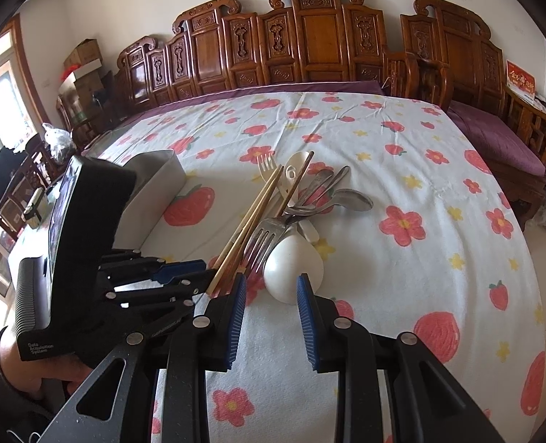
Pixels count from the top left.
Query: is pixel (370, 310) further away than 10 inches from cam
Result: No
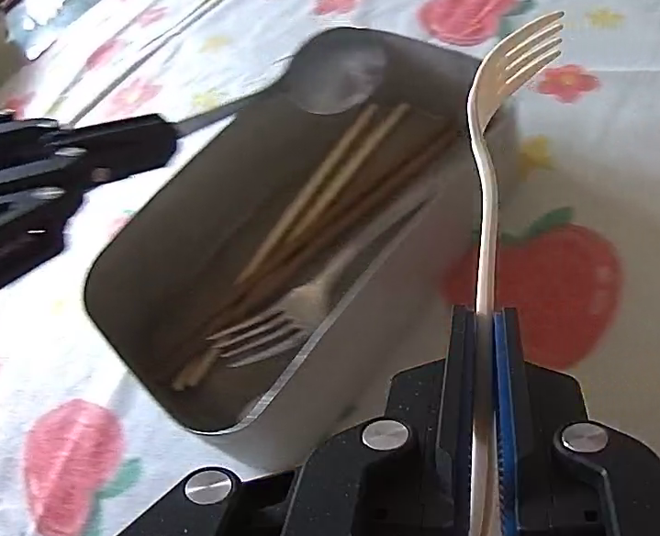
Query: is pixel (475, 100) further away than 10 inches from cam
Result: No
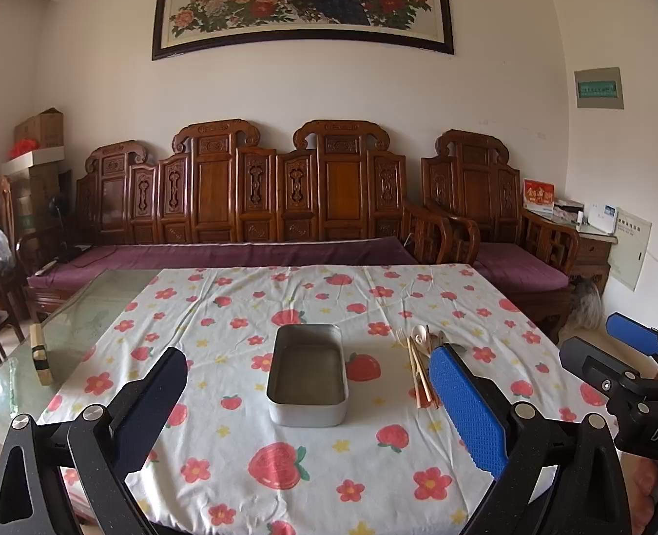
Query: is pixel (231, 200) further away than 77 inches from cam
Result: No
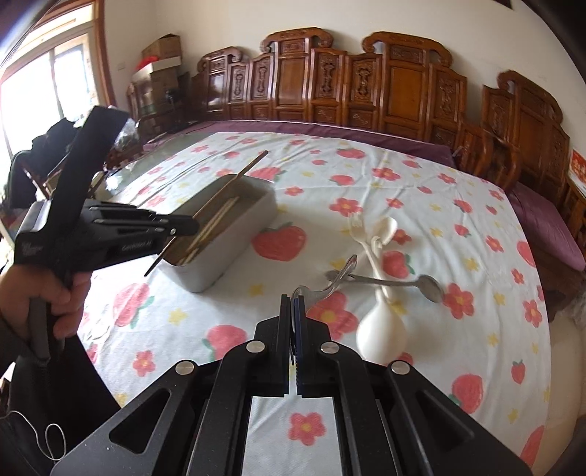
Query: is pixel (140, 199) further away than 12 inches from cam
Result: Yes
